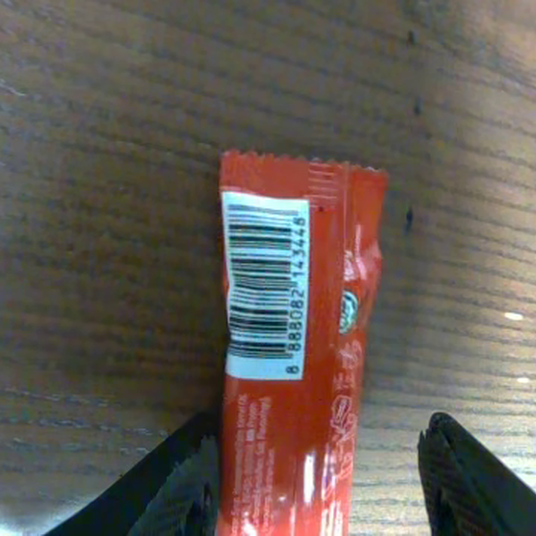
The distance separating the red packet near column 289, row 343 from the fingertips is 2 cm.
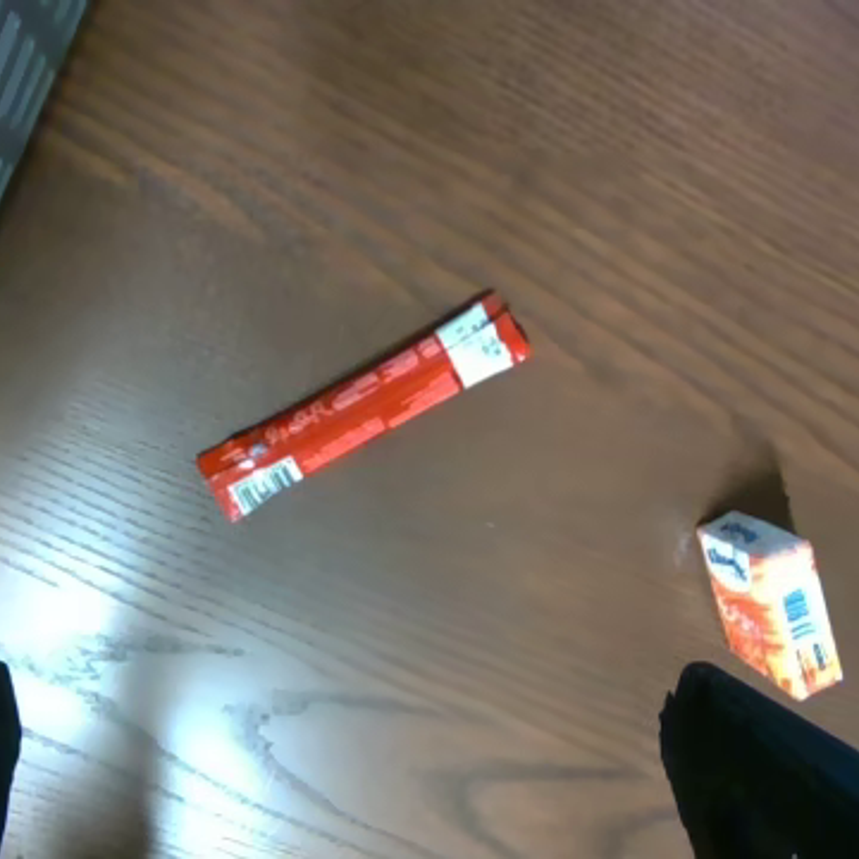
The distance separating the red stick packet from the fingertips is 26 cm.
